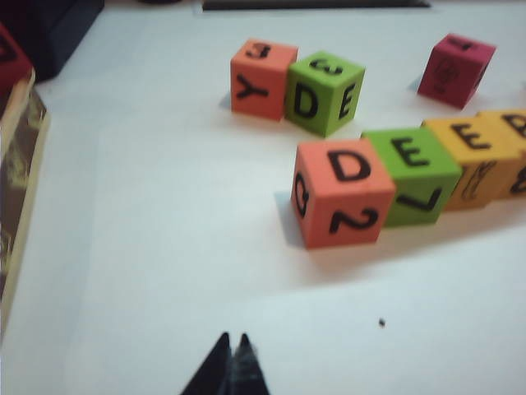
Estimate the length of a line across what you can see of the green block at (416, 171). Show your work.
Real span ≈ 6.9 cm
Opposite edges: (406, 129), (429, 222)
Apparent span = sqrt((429 - 406)^2 + (222 - 129)^2) = 96 px
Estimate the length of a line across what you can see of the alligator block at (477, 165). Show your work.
Real span ≈ 6.5 cm
Opposite edges: (466, 118), (487, 202)
Apparent span = sqrt((487 - 466)^2 + (202 - 118)^2) = 87 px
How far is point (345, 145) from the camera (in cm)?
25.1
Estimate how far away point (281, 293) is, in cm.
22.7
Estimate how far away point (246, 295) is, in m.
0.224
